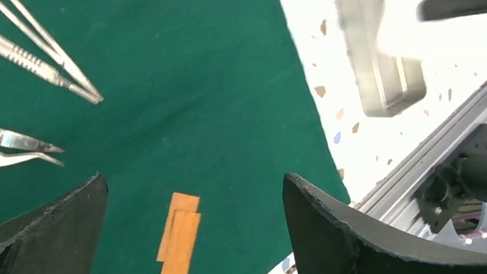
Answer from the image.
Prompt: what's the side-to-side gap from the fingers to the flat tan strip
Answer in mm.
Response: Close to 20 mm to the left.

